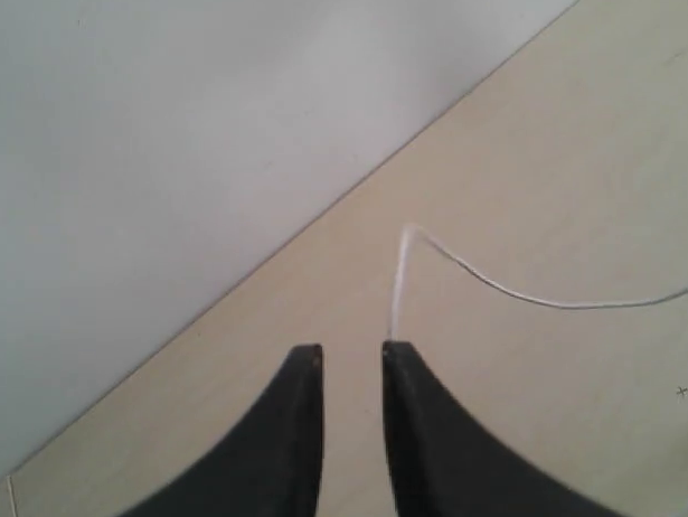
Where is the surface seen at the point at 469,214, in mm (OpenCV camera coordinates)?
(138, -49, 606)

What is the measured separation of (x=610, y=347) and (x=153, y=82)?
45.0 centimetres

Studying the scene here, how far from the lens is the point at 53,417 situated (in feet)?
2.228

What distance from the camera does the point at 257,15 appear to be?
0.434m

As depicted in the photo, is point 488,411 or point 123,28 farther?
point 488,411

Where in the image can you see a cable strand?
(492, 287)

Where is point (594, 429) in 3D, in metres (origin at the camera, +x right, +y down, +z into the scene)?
(0.214, 0.145, 0.481)

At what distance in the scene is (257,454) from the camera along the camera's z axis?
76mm

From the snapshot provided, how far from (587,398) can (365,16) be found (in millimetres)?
393

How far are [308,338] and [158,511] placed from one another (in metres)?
0.560

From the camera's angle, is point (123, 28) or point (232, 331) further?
point (232, 331)

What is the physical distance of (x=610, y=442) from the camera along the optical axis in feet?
1.552

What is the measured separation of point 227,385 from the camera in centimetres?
63.3

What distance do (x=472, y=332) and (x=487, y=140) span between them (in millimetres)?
230

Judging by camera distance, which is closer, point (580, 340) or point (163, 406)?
point (580, 340)

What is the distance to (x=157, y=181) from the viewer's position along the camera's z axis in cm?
50.5

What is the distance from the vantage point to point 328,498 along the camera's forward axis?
0.542 meters

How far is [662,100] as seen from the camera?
57.2 cm
